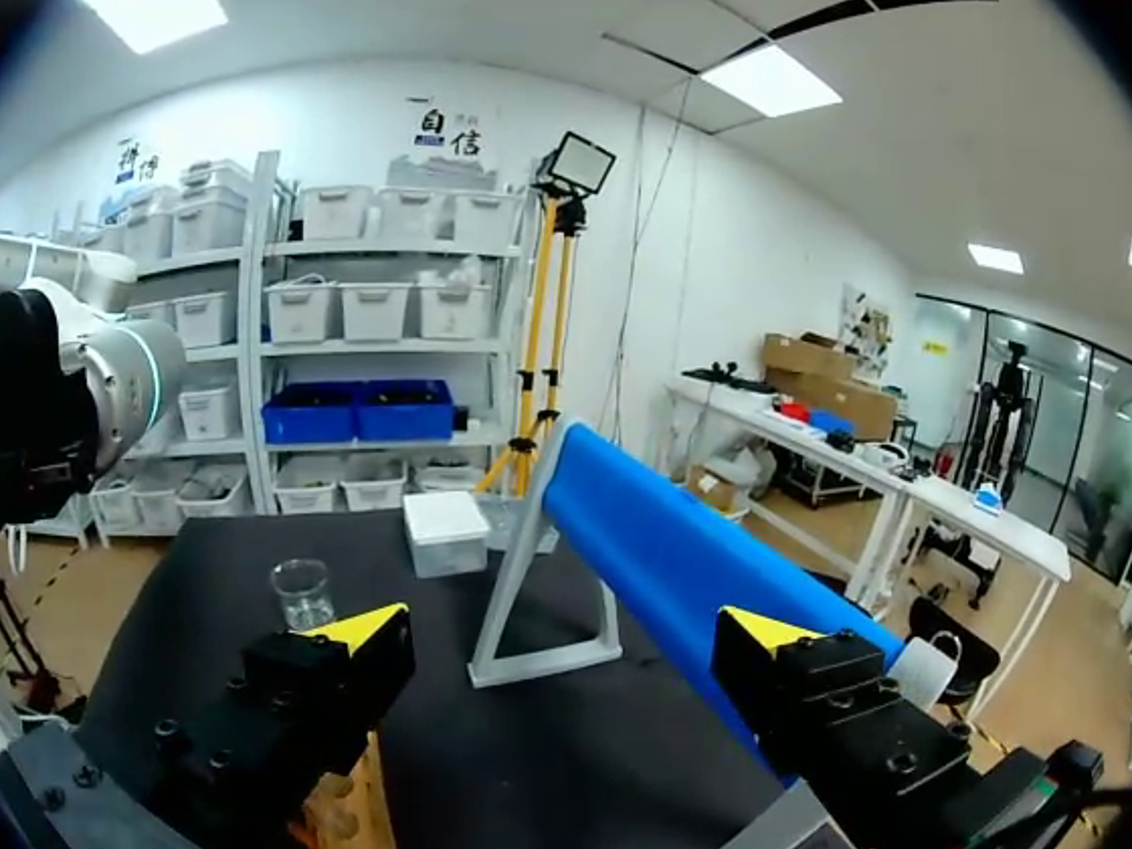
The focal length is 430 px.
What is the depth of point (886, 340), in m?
3.75
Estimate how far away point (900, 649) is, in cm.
9.6
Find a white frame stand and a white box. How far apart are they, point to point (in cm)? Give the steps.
White frame stand: pixel (548, 607), depth ≈ 51.3 cm
White box: pixel (447, 532), depth ≈ 53.3 cm
Offset across the image ≈ 16.0 cm
Depth offset = 53.3 - 51.3 = 2.0 cm
Straight-line distance = √(offset across the image² + depth offset²) = √(16.0² + 2.0²) = 16.1 cm
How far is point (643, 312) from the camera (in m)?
2.55
